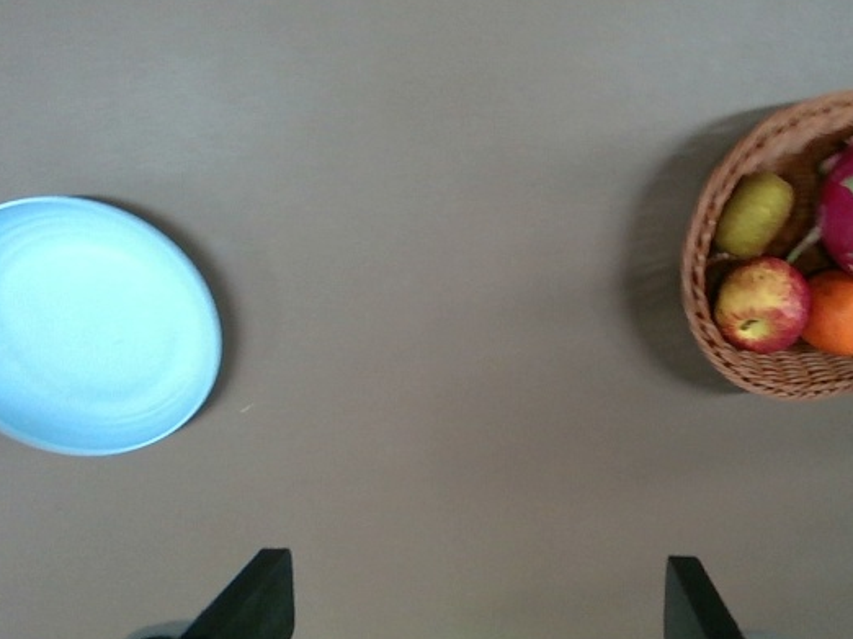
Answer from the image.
Prompt: What is the lateral distance, with direction, from the gripper tips to the apple at (763, 296) in m?
Response: right: 0.196

Prompt: How far ahead of the fingertips is the apple at (763, 296), measured along the gripper's pointing direction in m?
Response: 0.328

Prompt: Measure how far the apple at (763, 296) sits above or below the gripper's centerline in the wrist view. (Unit: m)
Response: up: 0.076

